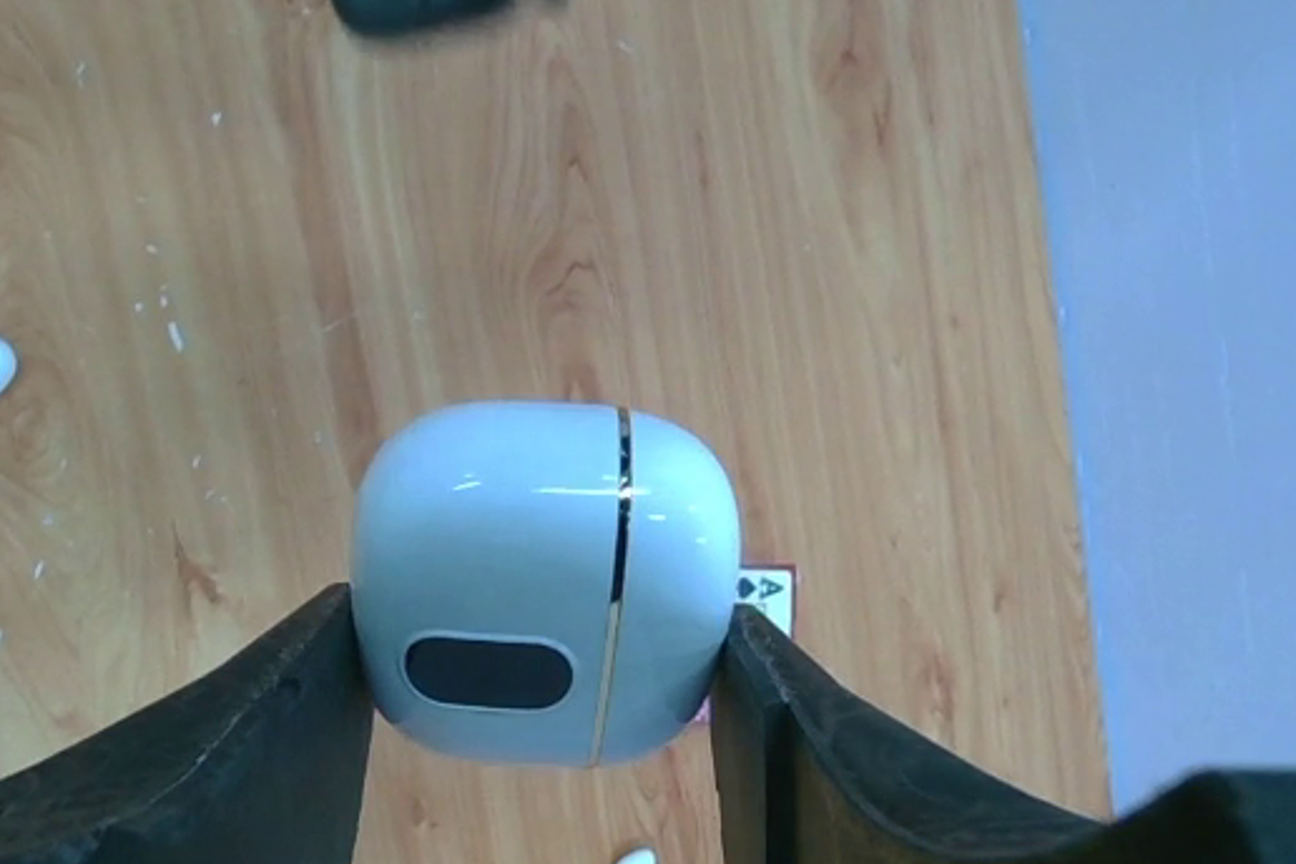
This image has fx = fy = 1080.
Operator: How wide must the gripper open to fit around the white charging case, in centimeters?
Robot: 4.3 cm
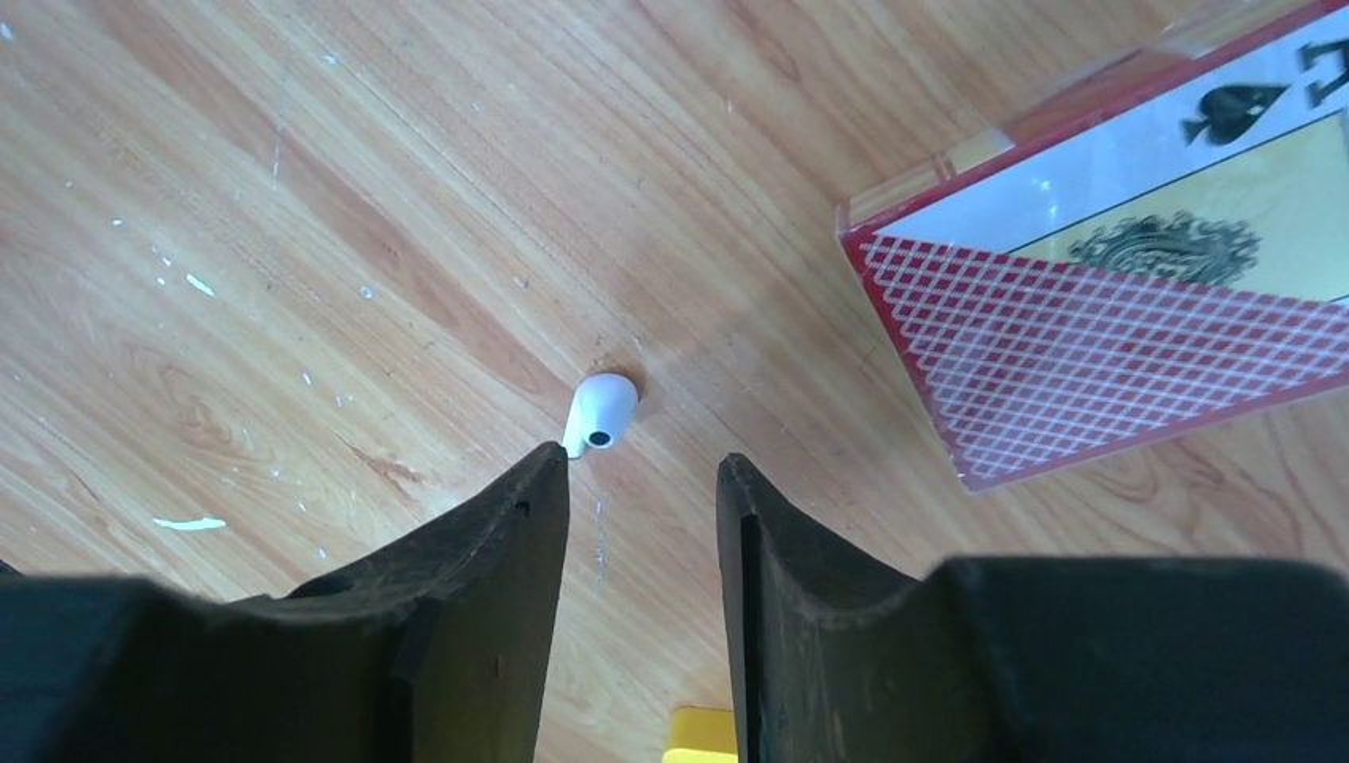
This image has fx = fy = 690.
Operator: How wide must the gripper open to fit around the small white short-stemmed earbud, in centimeters?
Robot: 1.5 cm
